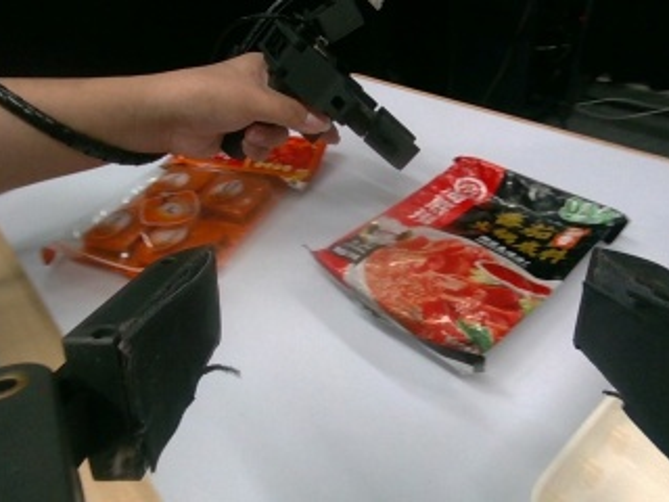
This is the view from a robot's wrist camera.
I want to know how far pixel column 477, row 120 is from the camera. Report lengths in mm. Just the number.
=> 538
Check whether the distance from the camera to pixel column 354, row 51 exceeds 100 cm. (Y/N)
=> Y
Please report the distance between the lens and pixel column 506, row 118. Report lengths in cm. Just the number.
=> 53.7
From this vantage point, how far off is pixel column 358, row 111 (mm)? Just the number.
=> 315
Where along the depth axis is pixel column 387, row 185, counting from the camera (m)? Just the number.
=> 0.452
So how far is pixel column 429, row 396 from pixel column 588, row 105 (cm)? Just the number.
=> 204.9
